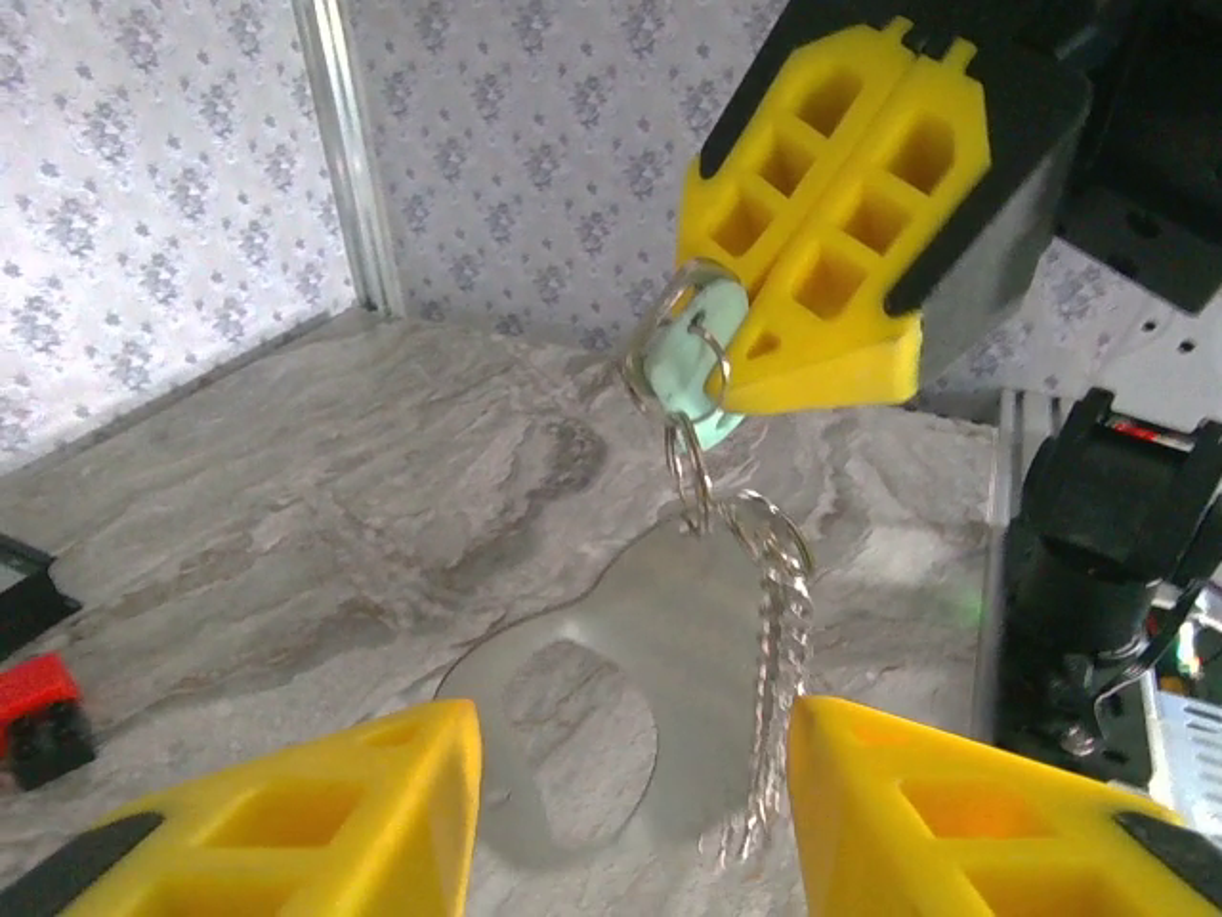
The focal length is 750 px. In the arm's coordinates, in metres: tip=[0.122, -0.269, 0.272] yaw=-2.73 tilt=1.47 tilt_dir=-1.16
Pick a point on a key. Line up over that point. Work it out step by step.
Key: at (688, 377)
Going straight down, the gripper lands: below the image
Error right in the image ≈ 0.011 m
Error up in the image ≈ 0.055 m
Image right, in the arm's axes = (cos(yaw), sin(yaw)) = (cos(-2.73), sin(-2.73)) = (-0.916, -0.400)
Image up, in the arm's axes = (-sin(yaw), cos(yaw)) = (0.400, -0.916)
Move = error right × image right + error up × image up = 0.011 × (-0.916, -0.400) + 0.055 × (0.400, -0.916) = (0.012, -0.055) m
Goal = tip + move = (0.122, -0.269) + (0.012, -0.055) = (0.134, -0.324) m
Length of the move = √(0.012² + (-0.055)²) = 0.056 m
Lined up before the move (within 0.02 m)? 0.056 ≥ 0.02, so no
